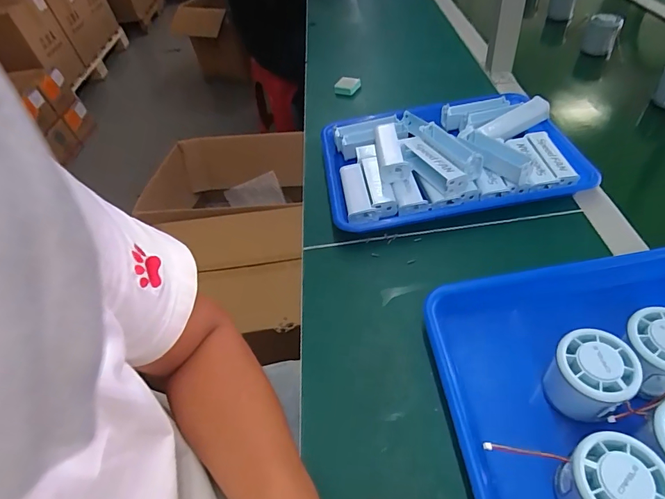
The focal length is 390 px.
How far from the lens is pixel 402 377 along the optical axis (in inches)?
14.18

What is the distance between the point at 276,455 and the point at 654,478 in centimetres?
25.1

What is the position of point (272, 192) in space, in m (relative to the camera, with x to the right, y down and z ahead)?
(-0.195, -0.191, 1.330)

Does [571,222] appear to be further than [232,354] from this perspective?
Yes

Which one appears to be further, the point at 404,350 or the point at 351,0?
the point at 351,0

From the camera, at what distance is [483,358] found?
36.4cm

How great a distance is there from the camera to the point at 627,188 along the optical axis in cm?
97.9

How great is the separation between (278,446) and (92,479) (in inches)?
4.57

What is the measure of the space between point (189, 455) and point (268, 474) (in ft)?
0.312

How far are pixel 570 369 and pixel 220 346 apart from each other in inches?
11.28

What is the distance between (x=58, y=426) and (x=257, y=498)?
0.443 ft

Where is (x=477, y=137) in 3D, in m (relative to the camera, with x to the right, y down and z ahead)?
(0.191, -0.147, 0.498)

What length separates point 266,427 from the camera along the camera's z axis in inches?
12.19

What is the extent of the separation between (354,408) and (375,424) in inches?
0.91

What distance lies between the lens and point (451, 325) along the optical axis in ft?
1.228

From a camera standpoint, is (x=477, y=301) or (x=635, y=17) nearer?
(x=477, y=301)

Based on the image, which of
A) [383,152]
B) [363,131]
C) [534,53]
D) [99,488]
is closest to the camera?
[99,488]

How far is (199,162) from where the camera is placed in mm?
1337

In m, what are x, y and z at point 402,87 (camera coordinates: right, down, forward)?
(0.207, -0.469, 1.128)

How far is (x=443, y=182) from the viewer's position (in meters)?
0.468

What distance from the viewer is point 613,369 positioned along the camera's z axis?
27.3 centimetres

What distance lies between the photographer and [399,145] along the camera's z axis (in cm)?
52.7

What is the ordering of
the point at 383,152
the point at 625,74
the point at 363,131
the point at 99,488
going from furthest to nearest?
1. the point at 625,74
2. the point at 363,131
3. the point at 383,152
4. the point at 99,488
